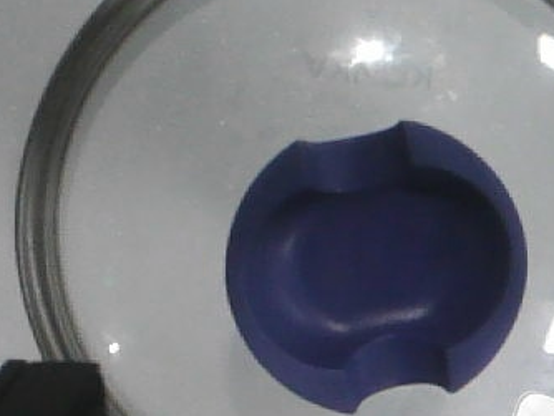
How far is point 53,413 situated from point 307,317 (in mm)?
85

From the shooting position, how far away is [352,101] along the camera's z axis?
0.223 m

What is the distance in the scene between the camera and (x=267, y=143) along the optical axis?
224 millimetres

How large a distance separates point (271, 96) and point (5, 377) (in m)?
0.138

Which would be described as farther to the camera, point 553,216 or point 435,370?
point 553,216

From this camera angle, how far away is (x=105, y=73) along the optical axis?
0.225m

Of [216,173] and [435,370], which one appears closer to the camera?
[435,370]

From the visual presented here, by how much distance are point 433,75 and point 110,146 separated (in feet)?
0.294

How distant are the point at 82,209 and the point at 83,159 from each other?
0.013m

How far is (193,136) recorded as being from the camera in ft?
0.737

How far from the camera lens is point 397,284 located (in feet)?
0.571

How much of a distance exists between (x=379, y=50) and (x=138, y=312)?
0.319ft

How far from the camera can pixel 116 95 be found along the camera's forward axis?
0.225 m

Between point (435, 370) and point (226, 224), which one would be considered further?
point (226, 224)

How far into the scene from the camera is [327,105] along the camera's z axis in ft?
0.731

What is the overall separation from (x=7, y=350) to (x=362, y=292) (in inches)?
4.29

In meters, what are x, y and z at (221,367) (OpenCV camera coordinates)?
(-0.015, 0.044, 0.228)

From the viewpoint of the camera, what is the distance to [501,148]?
221 mm

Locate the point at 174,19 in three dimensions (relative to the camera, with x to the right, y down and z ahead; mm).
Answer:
(-27, -50, 224)

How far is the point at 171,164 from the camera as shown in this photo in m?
0.225

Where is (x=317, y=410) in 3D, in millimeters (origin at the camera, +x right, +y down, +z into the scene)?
(11, 57, 227)
